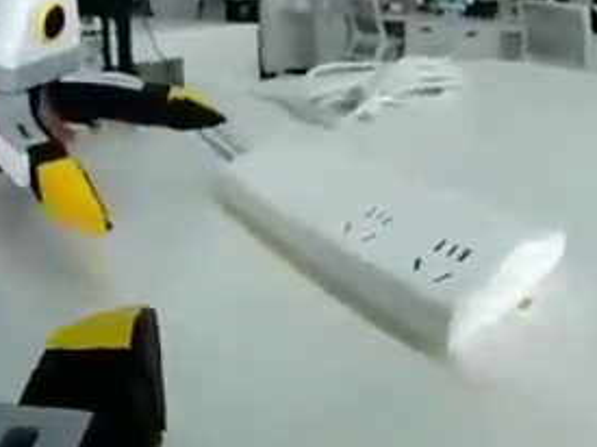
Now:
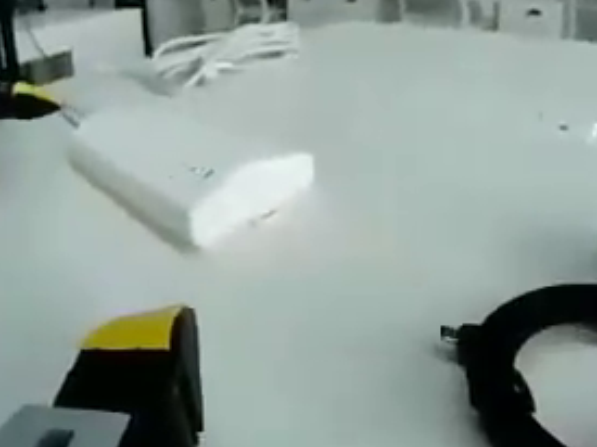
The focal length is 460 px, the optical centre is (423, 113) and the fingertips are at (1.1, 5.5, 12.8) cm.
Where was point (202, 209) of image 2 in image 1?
[468, 307]
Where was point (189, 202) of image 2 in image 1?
[451, 298]
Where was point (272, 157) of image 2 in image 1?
[529, 235]
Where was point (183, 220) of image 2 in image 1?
[437, 317]
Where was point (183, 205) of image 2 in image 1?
[438, 299]
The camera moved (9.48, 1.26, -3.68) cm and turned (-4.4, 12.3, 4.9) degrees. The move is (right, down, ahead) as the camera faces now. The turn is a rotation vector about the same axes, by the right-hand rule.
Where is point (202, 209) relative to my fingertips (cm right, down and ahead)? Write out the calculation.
In image 1: (468, 307)
Lens distortion: too large to triangulate
Depth ≈ 20.6 cm
Right of the camera ≈ -10.9 cm
Down from the camera ≈ 4.7 cm
From the fingertips = (right, down, depth) − fingertips = (-10.9, 4.7, 20.6) − (1.1, 5.5, 12.8) = (-12.0, -0.8, 7.8) cm
Between the fingers? no
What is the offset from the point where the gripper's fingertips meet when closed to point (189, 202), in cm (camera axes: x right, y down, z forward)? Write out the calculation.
In image 1: (451, 298)
Lens distortion: too large to triangulate
Depth ≈ 20.3 cm
Right of the camera ≈ -11.5 cm
Down from the camera ≈ 4.4 cm
From the fingertips = (right, down, depth) − fingertips = (-11.5, 4.4, 20.3) − (1.1, 5.5, 12.8) = (-12.6, -1.1, 7.5) cm
Between the fingers? no
